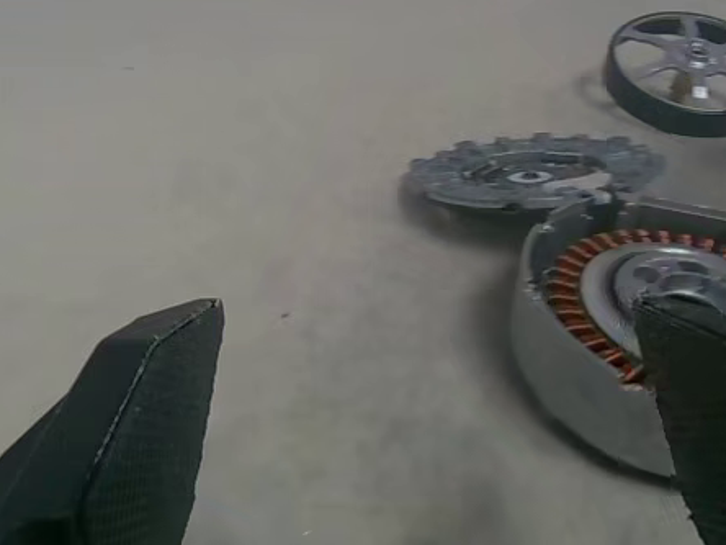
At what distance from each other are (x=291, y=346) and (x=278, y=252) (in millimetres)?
44

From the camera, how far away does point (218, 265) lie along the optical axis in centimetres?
20.1

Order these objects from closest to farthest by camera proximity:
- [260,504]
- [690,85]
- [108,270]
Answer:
[260,504], [108,270], [690,85]

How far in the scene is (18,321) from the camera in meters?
0.18

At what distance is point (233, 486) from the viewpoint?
0.14 m

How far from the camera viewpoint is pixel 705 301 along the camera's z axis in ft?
0.54

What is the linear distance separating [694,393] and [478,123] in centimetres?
22.3

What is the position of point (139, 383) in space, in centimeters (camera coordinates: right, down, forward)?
(-2.4, 1.2, 7.0)

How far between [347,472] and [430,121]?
0.19 m

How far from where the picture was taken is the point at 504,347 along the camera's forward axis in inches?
6.94

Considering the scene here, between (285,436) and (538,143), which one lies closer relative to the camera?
(285,436)

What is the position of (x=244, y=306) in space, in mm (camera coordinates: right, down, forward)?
(-34, 10, 185)

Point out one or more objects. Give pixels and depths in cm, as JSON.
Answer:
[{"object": "spoked rotor", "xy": [694, 66], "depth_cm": 29.2}]

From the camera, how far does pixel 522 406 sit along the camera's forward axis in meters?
0.16

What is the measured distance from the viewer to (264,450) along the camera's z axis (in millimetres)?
145

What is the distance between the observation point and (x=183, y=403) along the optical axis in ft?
0.27

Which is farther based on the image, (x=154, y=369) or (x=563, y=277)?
(x=563, y=277)

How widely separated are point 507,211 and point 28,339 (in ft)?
0.48
